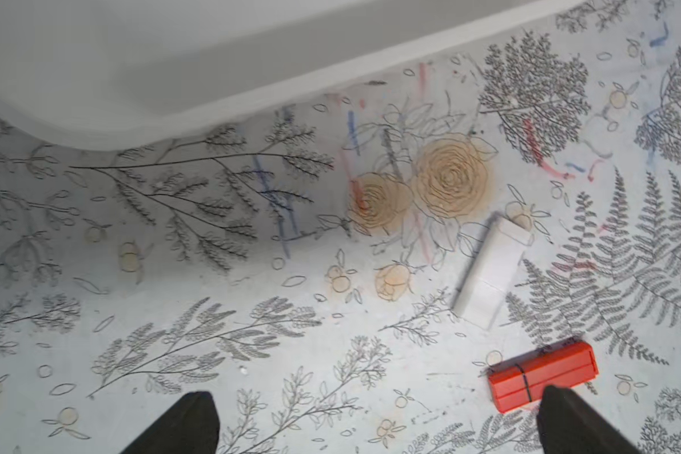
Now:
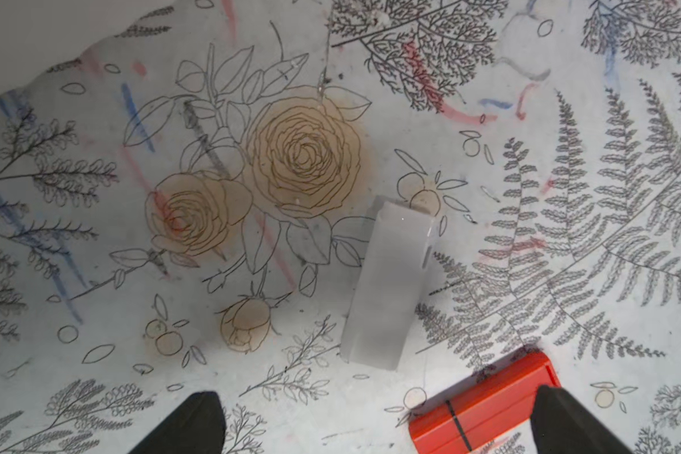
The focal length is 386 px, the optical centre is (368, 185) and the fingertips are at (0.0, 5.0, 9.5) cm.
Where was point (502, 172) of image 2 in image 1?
[573, 213]
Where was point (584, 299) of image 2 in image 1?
[617, 311]
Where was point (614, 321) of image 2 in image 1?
[636, 331]
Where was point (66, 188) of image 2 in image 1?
[300, 168]
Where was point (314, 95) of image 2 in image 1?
[464, 140]
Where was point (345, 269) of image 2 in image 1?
[463, 257]
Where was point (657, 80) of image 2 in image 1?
[680, 173]
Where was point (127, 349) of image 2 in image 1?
[313, 282]
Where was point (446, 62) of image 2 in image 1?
[548, 136]
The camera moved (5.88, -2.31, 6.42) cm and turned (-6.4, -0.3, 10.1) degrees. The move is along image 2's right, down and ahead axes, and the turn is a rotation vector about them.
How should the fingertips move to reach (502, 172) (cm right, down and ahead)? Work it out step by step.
Same point in image 1: (573, 213)
Lens distortion: small
Corrected for the turn = (573, 213) rotated by (6.4, 0.3, -10.1) degrees = (574, 133)
Disparity in x = 574 − 502 = 72 px
Pixels from centre = 574 − 368 = 206 px
Depth = (focal length × move right − pixels from centre × move ahead) / disparity = (386 × 5.88 − 206 × 6.42) / 72 = (2269.68 − 1322.52) / 72 = 947.16 / 72 = 13.2 cm
Right of the camera = (x − centre x) × depth / focal length = (502 − 368) × 13.2 / 386 = 4.6 cm
Down from the camera = (y − centre y) × depth / focal length = (172 − 185) × 13.2 / 386 = -0.4 cm
Offset = (right, down, depth) − fingertips = (4.6, -0.4, 13.2) − (0.0, 5.0, 9.5) = (4.6, -5.4, 3.7) cm
Between the fingers? no
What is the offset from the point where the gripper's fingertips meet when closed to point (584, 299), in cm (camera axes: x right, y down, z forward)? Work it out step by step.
Same point in image 1: (617, 311)
Lens distortion: small
Corrected for the turn = (617, 311) rotated by (6.4, 0.3, -10.1) degrees = (628, 221)
Disparity in y = 221 − 299 = -78 px
Pixels from centre = 221 − 185 = 36 px
Depth = (focal length × move down − pixels from centre × move ahead) / disparity = (386 × (-2.31) − 36 × 6.42) / (-78) = (-891.66 − 231.12) / (-78) = -1122.78 / (-78) = 14.4 cm
Right of the camera ≈ 8.0 cm
Down from the camera ≈ 4.0 cm
Offset = (right, down, depth) − fingertips = (8.0, 4.0, 14.4) − (0.0, 5.0, 9.5) = (8.0, -1.0, 4.9) cm
Between the fingers? no
